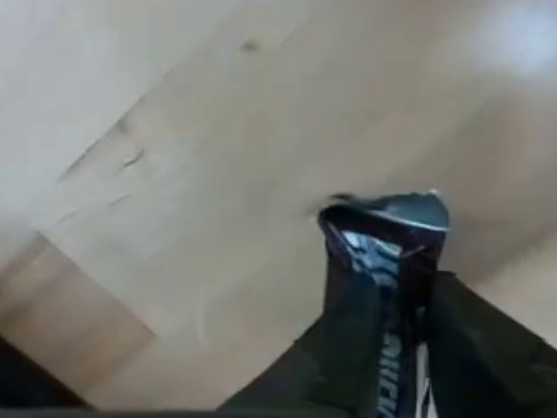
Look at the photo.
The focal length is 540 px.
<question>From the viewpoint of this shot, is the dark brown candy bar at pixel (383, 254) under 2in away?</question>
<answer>no</answer>
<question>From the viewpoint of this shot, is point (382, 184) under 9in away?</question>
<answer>yes</answer>
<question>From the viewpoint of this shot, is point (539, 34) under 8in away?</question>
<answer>yes</answer>
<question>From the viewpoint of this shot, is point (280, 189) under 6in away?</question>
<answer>yes</answer>
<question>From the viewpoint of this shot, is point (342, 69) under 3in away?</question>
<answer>no</answer>
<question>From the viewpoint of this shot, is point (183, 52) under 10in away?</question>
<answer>yes</answer>
